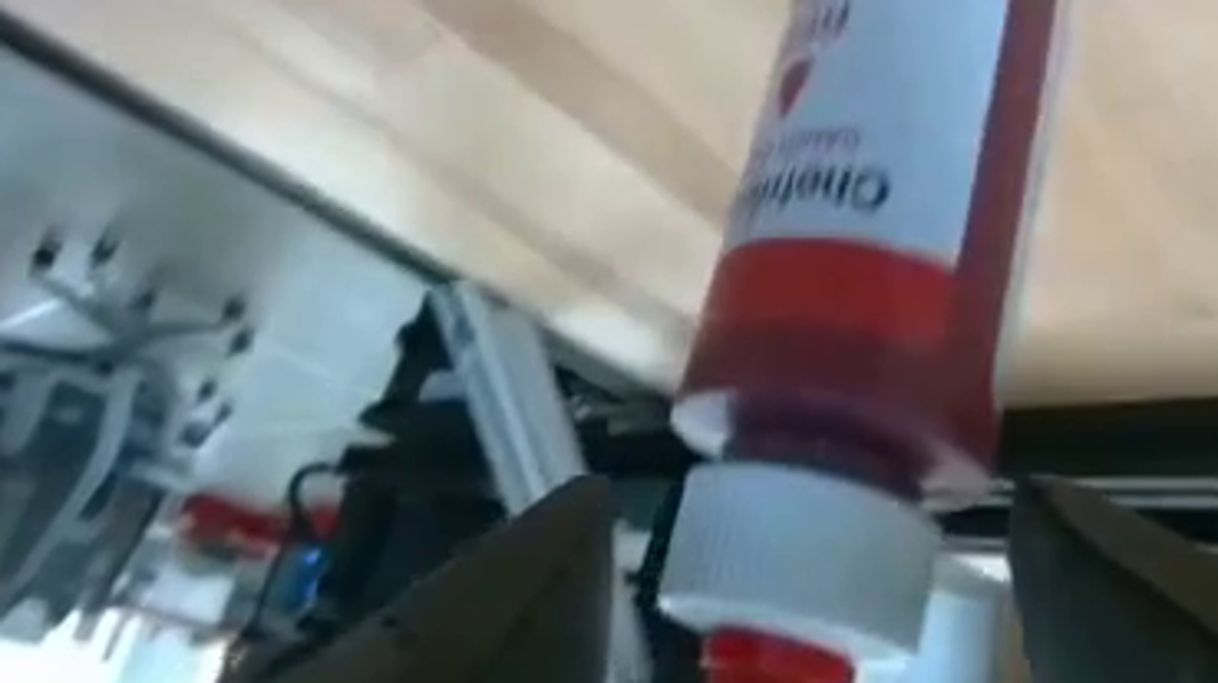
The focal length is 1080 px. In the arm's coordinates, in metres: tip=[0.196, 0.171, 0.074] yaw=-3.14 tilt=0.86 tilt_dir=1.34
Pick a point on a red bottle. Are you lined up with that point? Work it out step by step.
Red bottle: pixel (863, 259)
Where the gripper would land if it went straight down: (840, 540)
Gap right in the picture ≈ -0.005 m (as if seen from straight overhead; perspective puts the point's pixel right of the landing spot)
Gap up in the picture ≈ 0.013 m
Picture right, in the arm's axes = (cos(yaw), sin(yaw)) = (cos(-3.14), sin(-3.14)) = (-1.000, -0.002)
Picture up, in the arm's axes = (-sin(yaw), cos(yaw)) = (0.002, -1.000)
Move = gap right × picture right + gap up × picture up = -0.005 × (-1.000, -0.002) + 0.013 × (0.002, -1.000) = (0.005, -0.013) m
Goal = tip + move = (0.196, 0.171) + (0.005, -0.013) = (0.201, 0.158) m
Length of the move = √(0.005² + (-0.013)²) = 0.014 m
Lined up (within 0.02 m)? 0.014 < 0.02, so yes
